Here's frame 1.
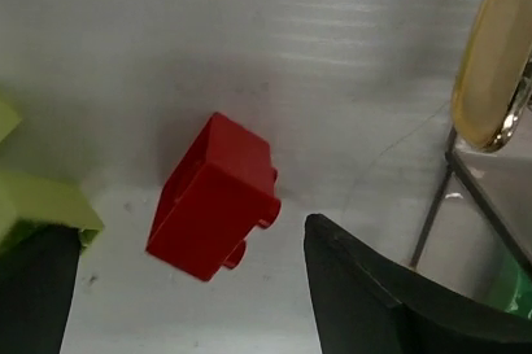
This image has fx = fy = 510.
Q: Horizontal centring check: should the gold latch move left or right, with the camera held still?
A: Left.
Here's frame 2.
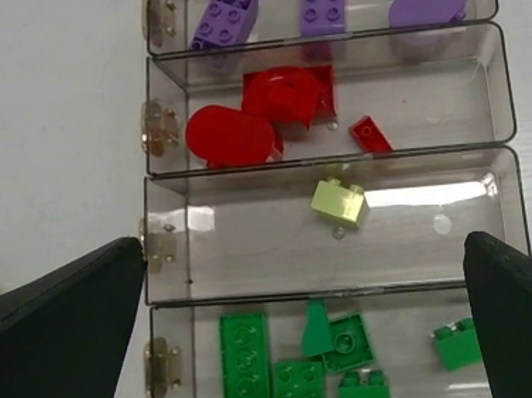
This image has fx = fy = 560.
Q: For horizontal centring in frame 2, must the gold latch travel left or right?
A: Right.
